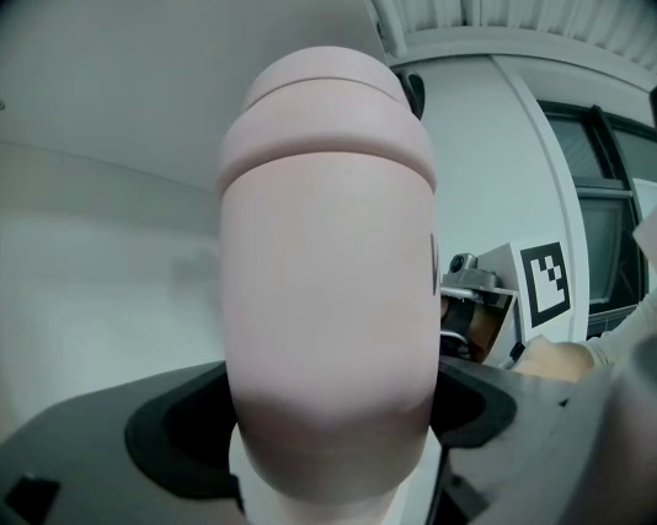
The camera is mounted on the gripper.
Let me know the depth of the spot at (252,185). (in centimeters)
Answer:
5.2
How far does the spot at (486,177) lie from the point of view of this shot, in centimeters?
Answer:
54.3
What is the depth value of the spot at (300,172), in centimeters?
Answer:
4.8
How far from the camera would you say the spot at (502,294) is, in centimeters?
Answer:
9.2
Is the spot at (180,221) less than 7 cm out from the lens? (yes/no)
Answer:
no
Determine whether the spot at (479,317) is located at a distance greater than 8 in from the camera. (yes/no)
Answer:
no
